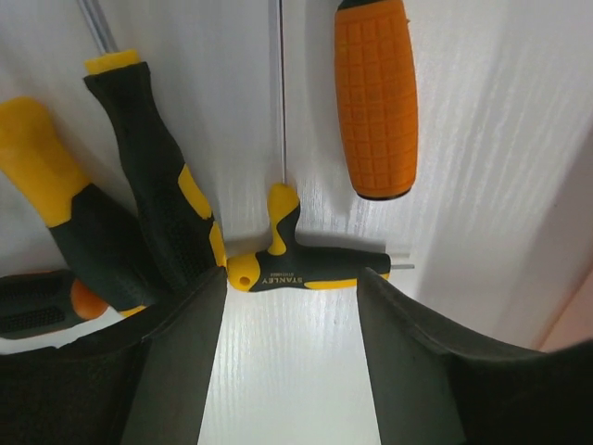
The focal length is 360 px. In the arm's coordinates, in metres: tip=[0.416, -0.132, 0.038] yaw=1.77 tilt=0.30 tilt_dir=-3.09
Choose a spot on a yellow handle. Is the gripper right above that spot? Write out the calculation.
Yellow handle: at (35, 161)
Spot straight below the gripper: (289, 250)
Gap right in the image ≈ -0.088 m
Gap up in the image ≈ 0.048 m
Image right, in the arm's axes = (cos(yaw), sin(yaw)) = (cos(1.77), sin(1.77)) = (-0.198, 0.980)
Image up, in the arm's axes = (-sin(yaw), cos(yaw)) = (-0.980, -0.198)
Move = gap right × image right + gap up × image up = -0.088 × (-0.198, 0.980) + 0.048 × (-0.980, -0.198) = (-0.030, -0.096) m
Target = tip + move = (0.416, -0.132) + (-0.030, -0.096) = (0.386, -0.228) m
Distance to move = √((-0.030)² + (-0.096)²) = 0.101 m
Lined up (within 0.02 m)? 0.101 ≥ 0.02, so no
